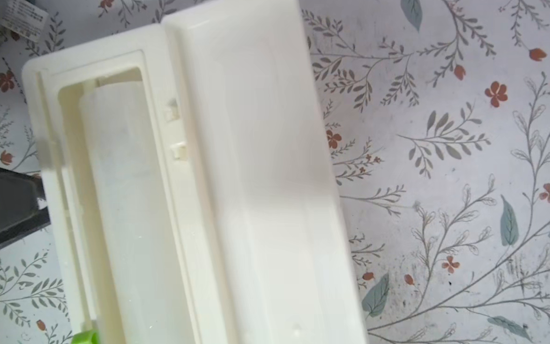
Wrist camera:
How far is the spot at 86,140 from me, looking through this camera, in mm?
208
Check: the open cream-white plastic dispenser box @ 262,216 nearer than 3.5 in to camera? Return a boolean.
false
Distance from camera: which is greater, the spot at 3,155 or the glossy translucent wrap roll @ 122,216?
spot at 3,155
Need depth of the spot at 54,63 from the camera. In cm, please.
20.1
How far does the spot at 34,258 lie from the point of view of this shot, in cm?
28.3
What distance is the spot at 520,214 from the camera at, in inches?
8.4
